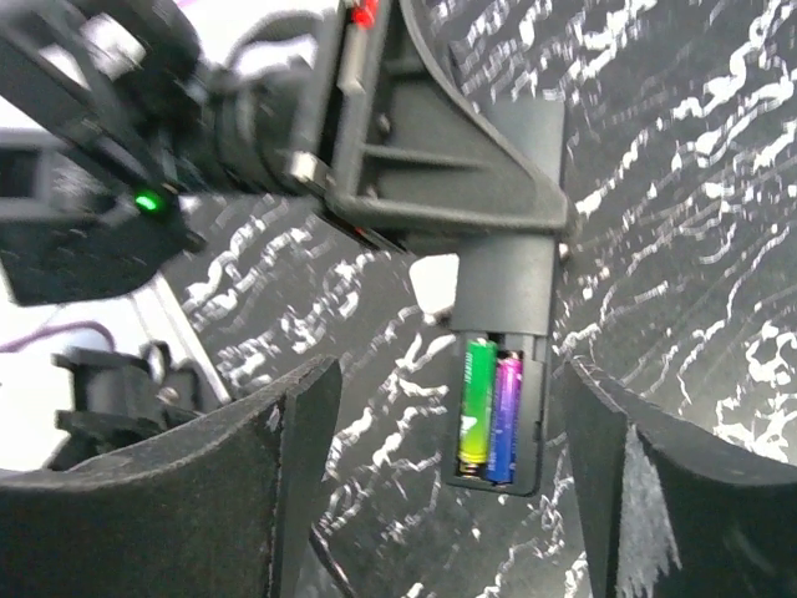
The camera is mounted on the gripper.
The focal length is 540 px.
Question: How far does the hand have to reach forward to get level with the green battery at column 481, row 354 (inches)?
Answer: 1.1

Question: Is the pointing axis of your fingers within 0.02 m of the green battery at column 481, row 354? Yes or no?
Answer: No

